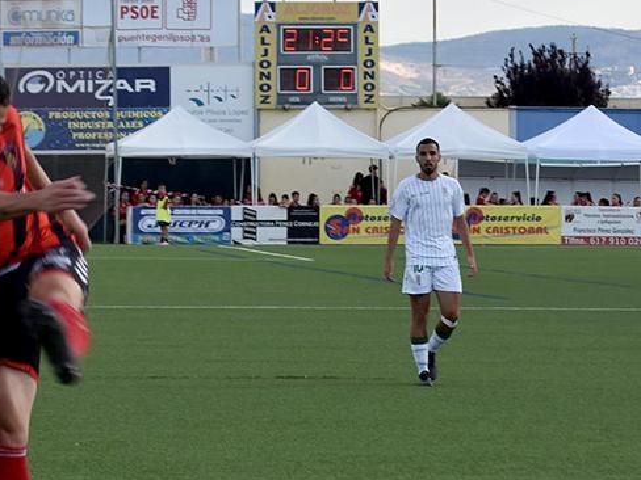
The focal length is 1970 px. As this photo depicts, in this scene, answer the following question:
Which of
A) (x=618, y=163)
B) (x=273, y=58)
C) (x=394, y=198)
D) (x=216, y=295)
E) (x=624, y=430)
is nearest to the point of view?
(x=624, y=430)

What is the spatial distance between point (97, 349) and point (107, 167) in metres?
37.0

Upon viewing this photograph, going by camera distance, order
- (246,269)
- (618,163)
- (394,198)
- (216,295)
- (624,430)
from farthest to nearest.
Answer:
(618,163)
(246,269)
(216,295)
(394,198)
(624,430)

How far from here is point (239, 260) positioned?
41309mm

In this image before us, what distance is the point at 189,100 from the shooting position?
65455mm

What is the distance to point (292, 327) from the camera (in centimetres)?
2263

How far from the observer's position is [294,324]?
23.1 m

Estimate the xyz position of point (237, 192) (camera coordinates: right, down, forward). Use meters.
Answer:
(-2.58, -1.48, 60.83)

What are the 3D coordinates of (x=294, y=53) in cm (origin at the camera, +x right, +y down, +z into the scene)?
(-87, -634, 6683)

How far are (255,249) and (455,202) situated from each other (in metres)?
31.6

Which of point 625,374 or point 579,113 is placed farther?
point 579,113

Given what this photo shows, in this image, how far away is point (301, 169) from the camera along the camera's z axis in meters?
64.8

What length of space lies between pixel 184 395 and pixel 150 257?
27038 mm

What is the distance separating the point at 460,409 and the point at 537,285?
18702mm

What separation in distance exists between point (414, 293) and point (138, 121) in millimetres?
48070

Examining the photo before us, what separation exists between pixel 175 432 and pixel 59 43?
61.7 m

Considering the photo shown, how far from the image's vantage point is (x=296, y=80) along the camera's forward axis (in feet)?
220

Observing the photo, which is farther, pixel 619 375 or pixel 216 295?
pixel 216 295

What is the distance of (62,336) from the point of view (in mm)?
6887

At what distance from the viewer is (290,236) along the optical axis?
51966 mm

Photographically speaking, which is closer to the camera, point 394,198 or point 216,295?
point 394,198

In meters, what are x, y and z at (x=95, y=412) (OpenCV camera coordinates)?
(-1.58, 1.21, 13.77)

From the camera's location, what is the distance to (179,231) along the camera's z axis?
52473mm
